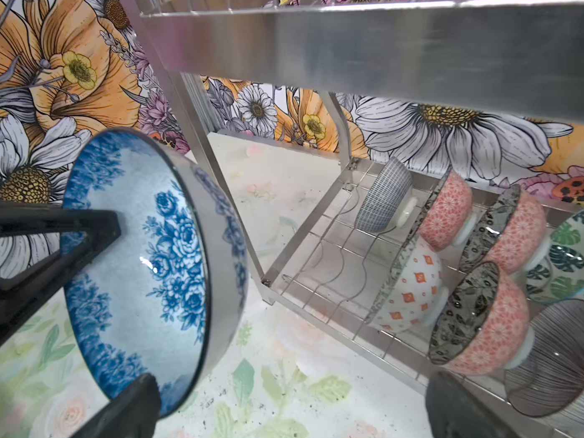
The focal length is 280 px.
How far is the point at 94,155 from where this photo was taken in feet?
0.439

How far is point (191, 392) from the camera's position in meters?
0.099

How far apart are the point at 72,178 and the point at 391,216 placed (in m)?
0.350

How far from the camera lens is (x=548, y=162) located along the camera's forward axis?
17.76 inches

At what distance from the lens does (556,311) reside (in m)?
0.282

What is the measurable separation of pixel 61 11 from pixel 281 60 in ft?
2.142

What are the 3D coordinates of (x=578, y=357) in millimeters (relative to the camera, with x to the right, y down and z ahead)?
(281, 127, 268)

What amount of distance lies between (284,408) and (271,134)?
61.1 cm

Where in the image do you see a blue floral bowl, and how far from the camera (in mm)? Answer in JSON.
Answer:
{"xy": [142, 257], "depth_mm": 171}

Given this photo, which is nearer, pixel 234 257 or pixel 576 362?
pixel 234 257

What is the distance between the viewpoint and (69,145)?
0.594 m

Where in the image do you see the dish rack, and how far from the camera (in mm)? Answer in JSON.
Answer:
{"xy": [463, 49], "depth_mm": 91}

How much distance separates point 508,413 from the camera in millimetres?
298

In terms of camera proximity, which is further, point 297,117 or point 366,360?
point 297,117

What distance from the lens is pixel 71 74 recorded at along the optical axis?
0.570m

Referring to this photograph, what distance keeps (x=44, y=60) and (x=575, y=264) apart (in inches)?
35.13

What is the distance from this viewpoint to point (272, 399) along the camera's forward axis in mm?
351

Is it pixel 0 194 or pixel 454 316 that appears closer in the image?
pixel 454 316

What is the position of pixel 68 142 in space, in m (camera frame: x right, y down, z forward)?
(-0.467, -0.149, 0.591)
